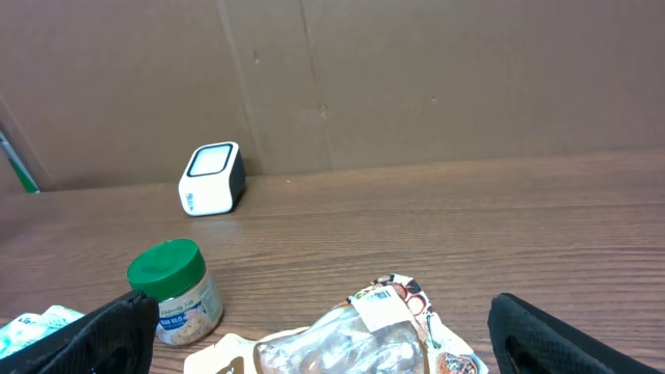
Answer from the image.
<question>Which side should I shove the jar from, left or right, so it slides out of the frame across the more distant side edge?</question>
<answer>left</answer>
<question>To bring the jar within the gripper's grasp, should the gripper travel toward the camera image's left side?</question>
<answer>yes</answer>
